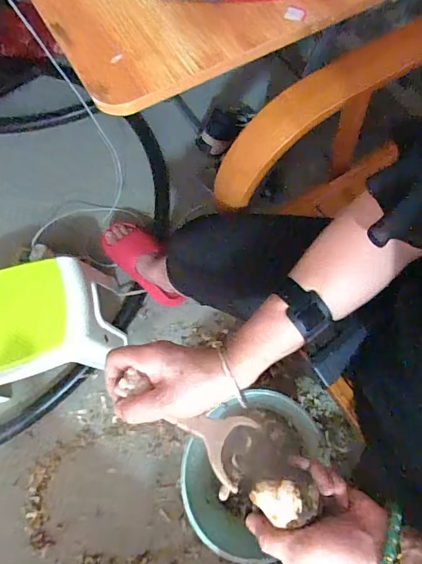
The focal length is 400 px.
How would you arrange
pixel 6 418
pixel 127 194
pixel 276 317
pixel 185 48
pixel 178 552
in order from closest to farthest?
pixel 276 317
pixel 185 48
pixel 178 552
pixel 6 418
pixel 127 194

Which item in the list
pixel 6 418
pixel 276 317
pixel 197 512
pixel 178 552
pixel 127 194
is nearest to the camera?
pixel 276 317

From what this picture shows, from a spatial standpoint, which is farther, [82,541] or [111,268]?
[111,268]

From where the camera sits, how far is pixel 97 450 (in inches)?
37.50

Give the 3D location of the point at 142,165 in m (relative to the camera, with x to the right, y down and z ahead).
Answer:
(-0.184, -0.331, 1.139)

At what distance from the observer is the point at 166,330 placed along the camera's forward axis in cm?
101.3

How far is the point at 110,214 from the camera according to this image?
3.630 ft

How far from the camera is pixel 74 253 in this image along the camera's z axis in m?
1.099

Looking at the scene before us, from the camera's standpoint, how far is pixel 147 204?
3.911 feet

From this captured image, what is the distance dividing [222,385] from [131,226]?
72.0cm

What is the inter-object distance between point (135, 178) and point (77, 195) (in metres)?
0.163

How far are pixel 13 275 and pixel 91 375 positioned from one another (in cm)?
27.8

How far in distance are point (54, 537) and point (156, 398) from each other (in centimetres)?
69.4

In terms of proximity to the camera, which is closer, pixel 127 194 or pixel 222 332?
pixel 222 332

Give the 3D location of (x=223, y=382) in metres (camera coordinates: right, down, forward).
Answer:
(0.015, 0.086, 0.376)

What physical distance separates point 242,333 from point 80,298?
0.580 m

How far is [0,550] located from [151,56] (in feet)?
3.082

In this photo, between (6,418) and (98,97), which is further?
(6,418)

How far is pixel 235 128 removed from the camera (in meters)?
0.985

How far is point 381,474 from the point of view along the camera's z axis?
0.365 m

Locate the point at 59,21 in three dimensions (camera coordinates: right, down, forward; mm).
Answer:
(-169, -296, 459)

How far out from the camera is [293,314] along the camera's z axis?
38.0cm

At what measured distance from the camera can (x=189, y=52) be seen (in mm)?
419
